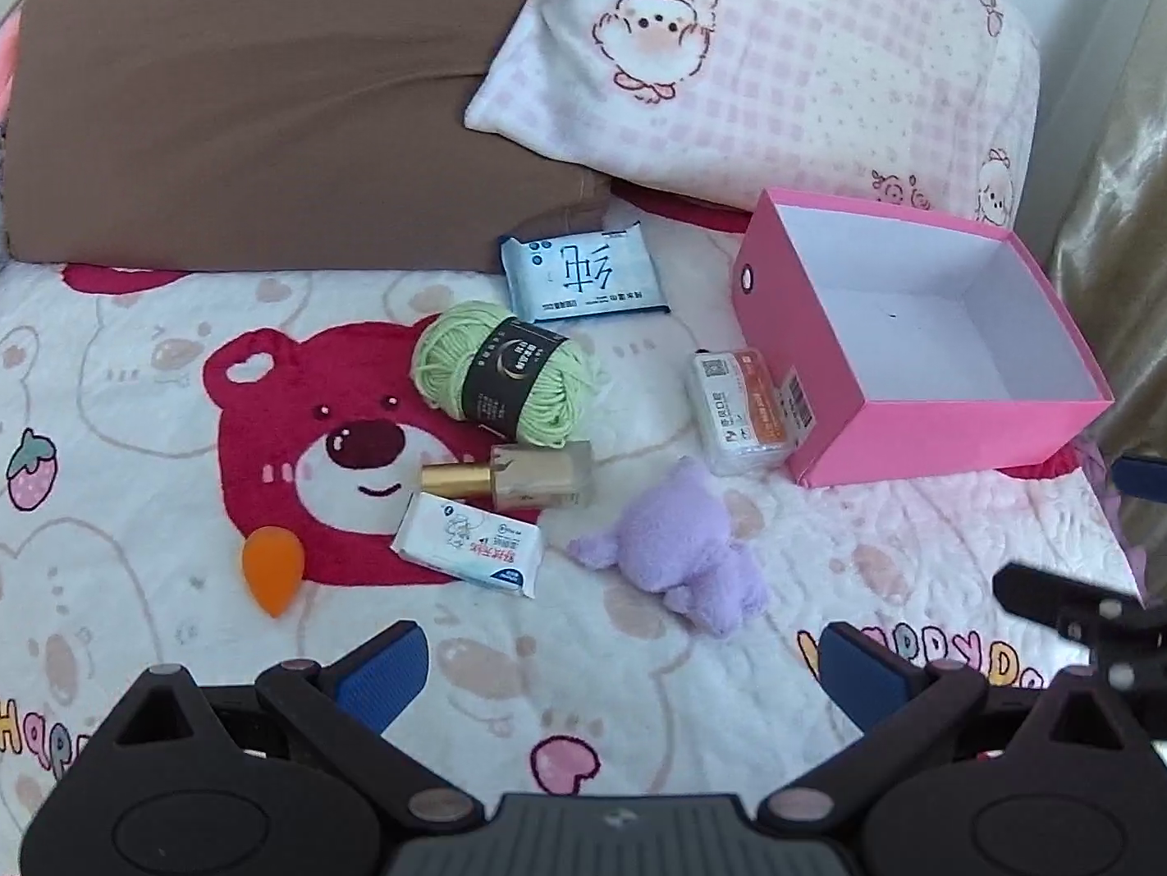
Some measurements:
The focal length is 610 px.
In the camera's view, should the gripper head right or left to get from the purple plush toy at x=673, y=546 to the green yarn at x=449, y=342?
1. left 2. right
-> 1
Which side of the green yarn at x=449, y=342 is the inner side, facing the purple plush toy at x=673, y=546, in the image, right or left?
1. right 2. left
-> 1
